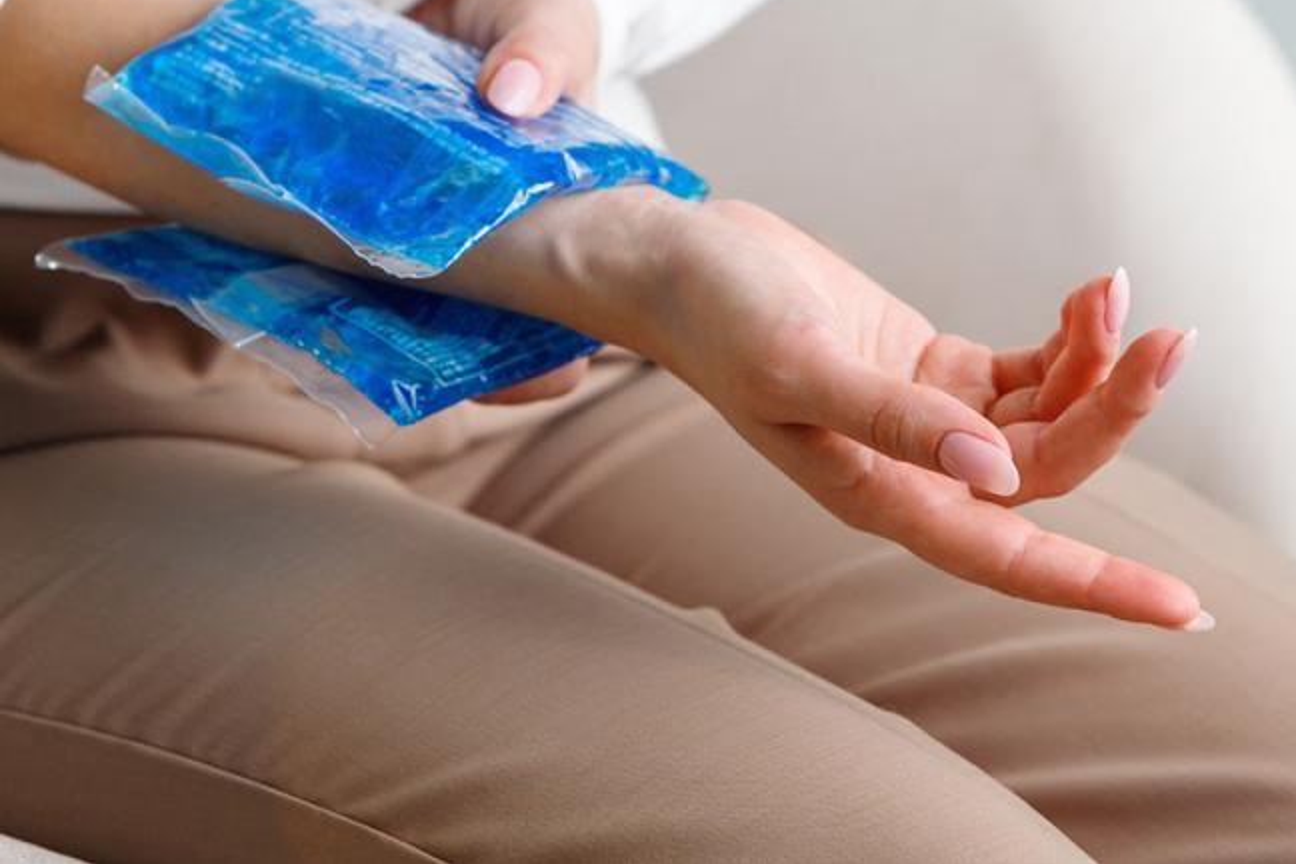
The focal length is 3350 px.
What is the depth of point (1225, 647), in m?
0.893
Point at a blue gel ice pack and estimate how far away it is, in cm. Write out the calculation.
Pixel: (363, 127)
Edge pixels: (99, 73), (705, 193)
Span in pixels = √((705 − 99)² + (193 − 73)²) = 618 px
Physical span ≈ 15.5 cm
Depth = focal length × physical span / span in pixels = 3350 × 15.5 / 618 = 84.0 cm
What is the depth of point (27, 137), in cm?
89.8
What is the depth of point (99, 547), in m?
0.866
